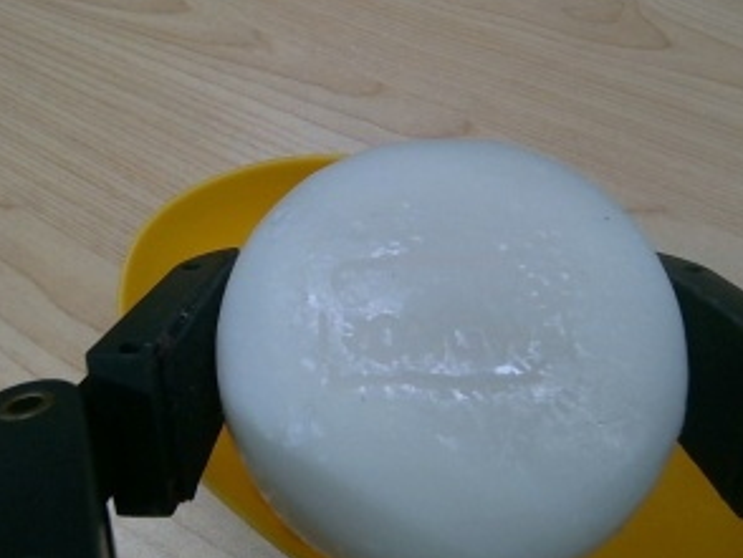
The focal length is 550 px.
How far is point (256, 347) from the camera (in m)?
0.072
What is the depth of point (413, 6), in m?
0.201
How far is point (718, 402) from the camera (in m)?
0.075
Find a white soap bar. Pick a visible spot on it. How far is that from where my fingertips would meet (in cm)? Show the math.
Where the fingertips would meet: pixel (431, 296), depth ≈ 11.2 cm
White soap bar: pixel (453, 352), depth ≈ 6.8 cm
Ahead = object depth - fingertip depth = 6.8 - 11.2 = -4.4 cm
Right of the fingertips ≈ -0.1 cm
Down from the fingertips ≈ 0.4 cm
Total distance = √(ahead² + right² + down²) = √((-4.4)² + (-0.1)² + 0.4²) = 4.4 cm
